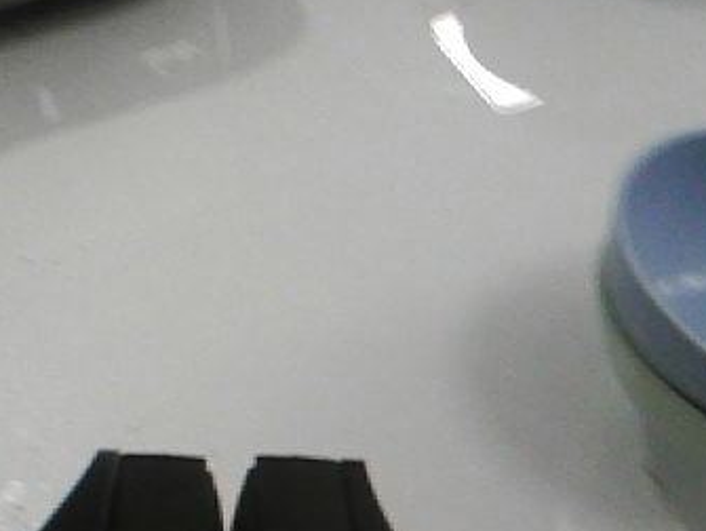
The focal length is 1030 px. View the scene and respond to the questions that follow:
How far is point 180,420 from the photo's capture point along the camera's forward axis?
404 millimetres

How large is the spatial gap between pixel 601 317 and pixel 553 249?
0.087 m

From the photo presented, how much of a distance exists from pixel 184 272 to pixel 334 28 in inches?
7.98

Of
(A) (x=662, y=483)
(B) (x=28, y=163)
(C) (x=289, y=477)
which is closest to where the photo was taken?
(C) (x=289, y=477)

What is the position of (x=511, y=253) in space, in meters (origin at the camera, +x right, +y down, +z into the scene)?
(0.069, -0.005, 0.467)

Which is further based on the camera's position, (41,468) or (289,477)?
(41,468)

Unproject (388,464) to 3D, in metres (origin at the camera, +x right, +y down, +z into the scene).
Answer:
(0.013, 0.075, 0.391)

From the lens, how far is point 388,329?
1.434 ft

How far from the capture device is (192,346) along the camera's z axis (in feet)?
1.412

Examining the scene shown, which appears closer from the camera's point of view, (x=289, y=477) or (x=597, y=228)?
(x=289, y=477)

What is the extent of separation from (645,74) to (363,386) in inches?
9.70

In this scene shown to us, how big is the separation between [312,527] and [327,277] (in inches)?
14.08

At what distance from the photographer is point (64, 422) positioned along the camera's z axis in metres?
0.403

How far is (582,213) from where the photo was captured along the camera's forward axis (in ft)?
1.587

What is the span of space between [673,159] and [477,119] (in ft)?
0.490

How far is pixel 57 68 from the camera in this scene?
1.877ft

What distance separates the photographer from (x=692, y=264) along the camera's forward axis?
1.369 ft

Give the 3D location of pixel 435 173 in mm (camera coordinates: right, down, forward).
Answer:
(39, -44, 505)

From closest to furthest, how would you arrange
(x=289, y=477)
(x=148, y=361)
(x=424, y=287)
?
1. (x=289, y=477)
2. (x=148, y=361)
3. (x=424, y=287)

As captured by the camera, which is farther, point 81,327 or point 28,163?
point 28,163

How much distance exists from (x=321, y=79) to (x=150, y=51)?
0.101m

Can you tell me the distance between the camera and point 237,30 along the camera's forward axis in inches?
23.42

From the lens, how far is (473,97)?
54.5cm
